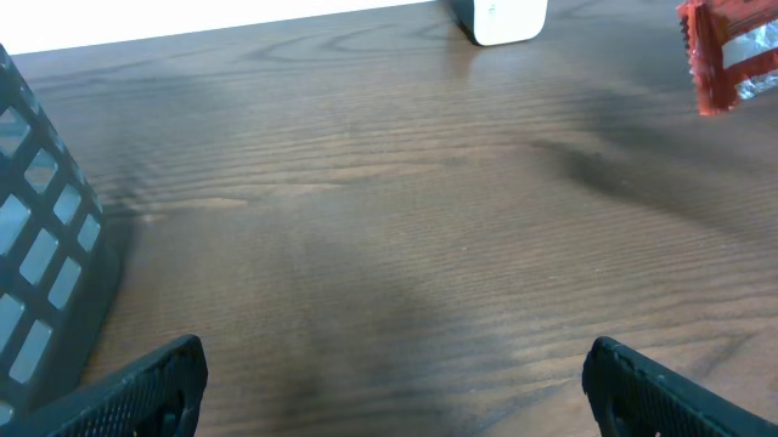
1. How far does the TCP still need to travel forward to reach the level of the orange-red snack wrapper at (731, 26) in centimeters? Answer in JSON.
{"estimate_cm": 13.7}
2. what sideways move puts the gripper in line with the orange-red snack wrapper at (731, 26) in centimeters? Answer in JSON. Positive means right.
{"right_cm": 16.2}
